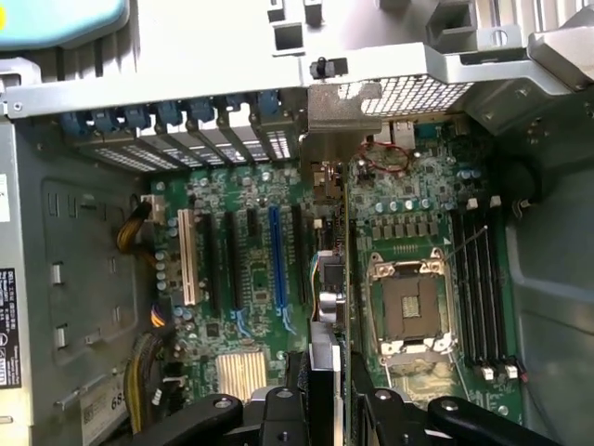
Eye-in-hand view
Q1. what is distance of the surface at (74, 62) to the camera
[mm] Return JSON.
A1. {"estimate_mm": 368}

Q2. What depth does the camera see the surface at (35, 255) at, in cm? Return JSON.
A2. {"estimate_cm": 20.6}

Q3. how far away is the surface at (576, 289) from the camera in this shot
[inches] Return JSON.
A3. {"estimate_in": 9.5}

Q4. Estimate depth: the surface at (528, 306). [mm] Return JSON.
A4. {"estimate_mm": 304}

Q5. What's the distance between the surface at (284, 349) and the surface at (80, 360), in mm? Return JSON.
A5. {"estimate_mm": 165}

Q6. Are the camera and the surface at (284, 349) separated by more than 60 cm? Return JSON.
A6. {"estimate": false}

